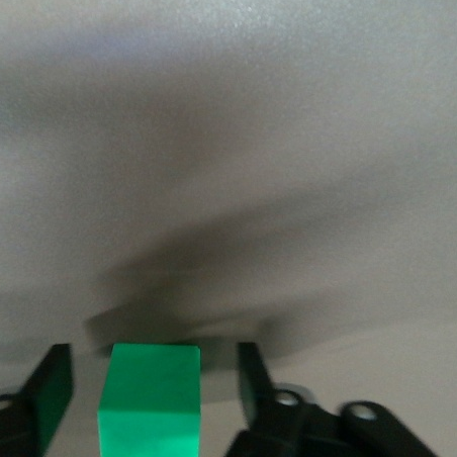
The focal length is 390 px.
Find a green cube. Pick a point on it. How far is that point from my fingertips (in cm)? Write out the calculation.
Where the fingertips would meet: pixel (154, 358), depth: about 16.4 cm
Green cube: pixel (150, 405), depth: about 14.1 cm
Ahead = object depth - fingertip depth = 14.1 - 16.4 = -2.3 cm
Right of the fingertips: about 0.0 cm
Down from the fingertips: about 0.9 cm
Straight-line distance = sqrt(ahead^2 + right^2 + down^2) = sqrt((-2.3)^2 + 0.0^2 + 0.9^2) = 2.5 cm
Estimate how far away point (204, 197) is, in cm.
13.9
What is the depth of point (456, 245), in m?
0.144
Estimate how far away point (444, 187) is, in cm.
13.5
